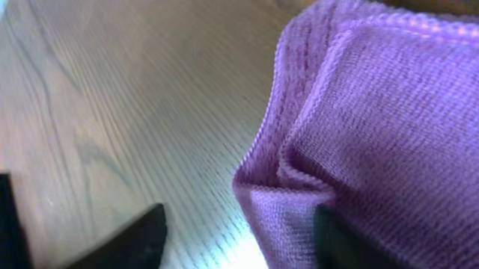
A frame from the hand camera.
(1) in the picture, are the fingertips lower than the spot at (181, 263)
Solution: no
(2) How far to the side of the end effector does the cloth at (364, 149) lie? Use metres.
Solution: 0.049 to the right
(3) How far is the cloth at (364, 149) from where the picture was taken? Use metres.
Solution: 0.092
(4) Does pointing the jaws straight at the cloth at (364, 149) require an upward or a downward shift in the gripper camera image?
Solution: up
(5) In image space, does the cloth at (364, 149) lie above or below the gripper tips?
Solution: above
